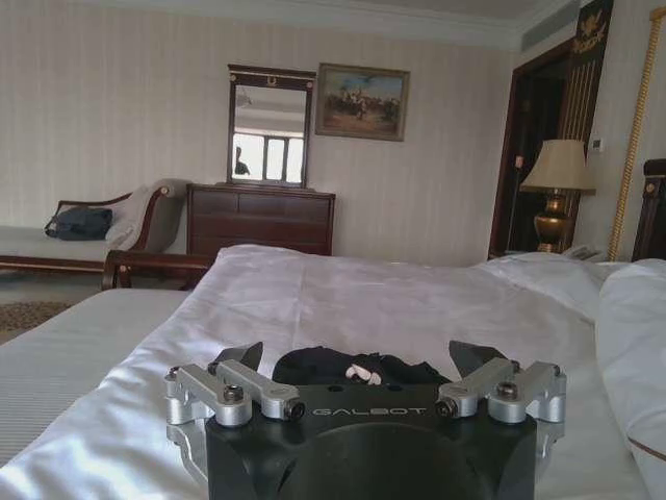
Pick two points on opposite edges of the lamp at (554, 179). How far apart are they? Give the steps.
Real size ≈ 55.9 cm
Opposite edges: (545, 141), (567, 227)
Apparent size = sqrt((567 - 545)^2 + (227 - 141)^2) = 89 px
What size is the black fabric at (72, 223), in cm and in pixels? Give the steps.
Real size ≈ 49.9 cm
Opposite edges: (48, 223), (110, 223)
Apparent size = 110 - 48 = 62 px
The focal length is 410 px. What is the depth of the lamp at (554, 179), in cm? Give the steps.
Depth = focal length * real size / apparent size = 410 * 55.9 / 89 = 257.5 cm
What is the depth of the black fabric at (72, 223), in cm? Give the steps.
Depth = focal length * real size / apparent size = 410 * 49.9 / 62 = 330.0 cm
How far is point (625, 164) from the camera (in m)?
2.321
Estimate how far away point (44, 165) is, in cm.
353.1
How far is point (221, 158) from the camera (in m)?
3.638
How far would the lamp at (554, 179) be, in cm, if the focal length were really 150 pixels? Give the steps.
Depth = focal length * real size / apparent size = 150 * 55.9 / 89 = 94.2 cm
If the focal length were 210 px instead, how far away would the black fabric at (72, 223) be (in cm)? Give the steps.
Depth = focal length * real size / apparent size = 210 * 49.9 / 62 = 169.0 cm
